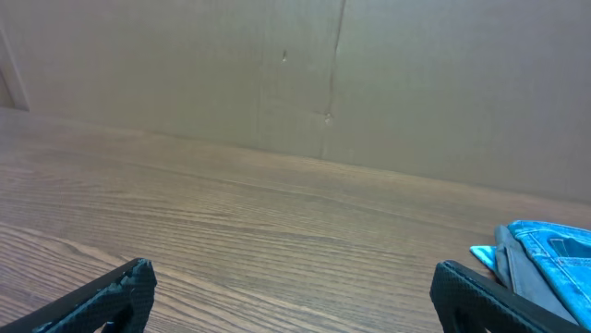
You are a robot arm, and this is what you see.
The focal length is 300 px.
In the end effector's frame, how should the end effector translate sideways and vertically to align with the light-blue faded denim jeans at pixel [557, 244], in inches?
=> Right: 11.9 in, down: 6.1 in
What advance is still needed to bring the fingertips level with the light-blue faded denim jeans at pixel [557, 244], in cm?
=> Around 20.4 cm
